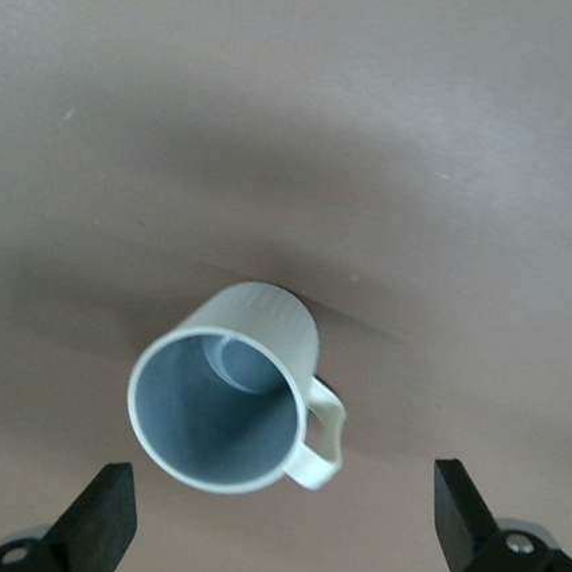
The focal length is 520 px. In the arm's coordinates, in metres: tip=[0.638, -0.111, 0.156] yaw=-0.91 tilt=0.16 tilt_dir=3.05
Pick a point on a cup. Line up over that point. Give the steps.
Cup: pixel (234, 387)
Where the gripper would land: (328, 320)
Offset right in the picture: about -0.059 m
Offset up in the picture: about -0.044 m
Picture right, in the arm's axes = (cos(yaw), sin(yaw)) = (cos(-0.91), sin(-0.91)) = (0.614, -0.790)
Picture up, in the arm's axes = (-sin(yaw), cos(yaw)) = (0.790, 0.614)
Move = offset right * picture right + offset up * picture up = -0.059 * (0.614, -0.790) + (-0.044) * (0.790, 0.614) = (-0.071, 0.020) m
New position = tip + move = (0.638, -0.111) + (-0.071, 0.020) = (0.567, -0.091) m
Distance to move = sqrt((-0.071)^2 + 0.020^2) = 0.074 m
Lined up before moving (within 0.02 m)? 0.074 >= 0.02, so no
